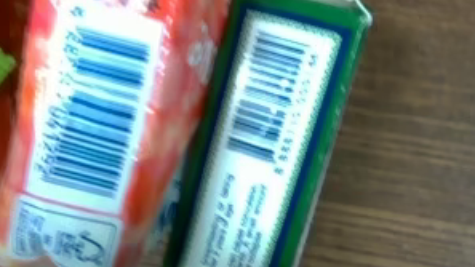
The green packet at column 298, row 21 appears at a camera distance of 4 inches.
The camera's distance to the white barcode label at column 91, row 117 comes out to 3 inches.
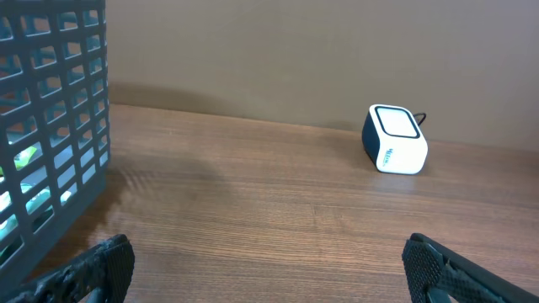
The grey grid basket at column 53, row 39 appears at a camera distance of 8 inches.
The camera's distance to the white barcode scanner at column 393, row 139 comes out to 19 inches.
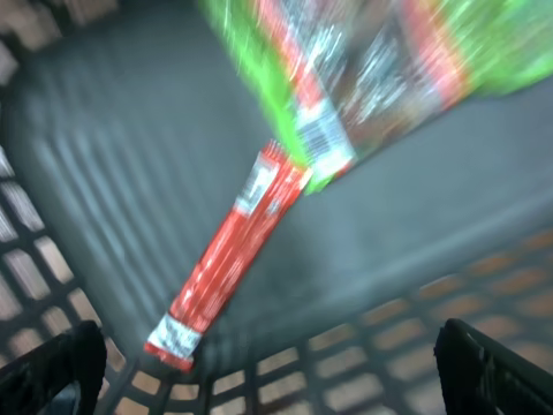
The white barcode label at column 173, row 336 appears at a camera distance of 9 inches.
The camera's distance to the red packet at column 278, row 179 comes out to 9 inches.
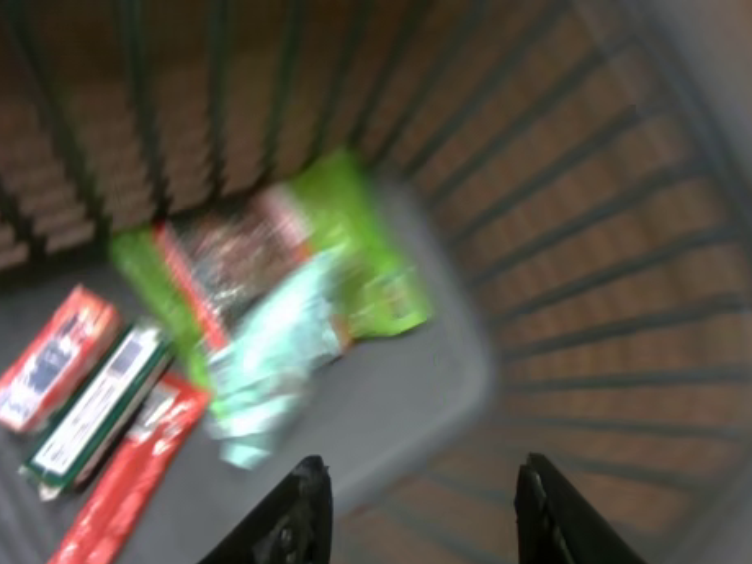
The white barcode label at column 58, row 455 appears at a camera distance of 11 inches.
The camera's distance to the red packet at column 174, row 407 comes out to 13 inches.
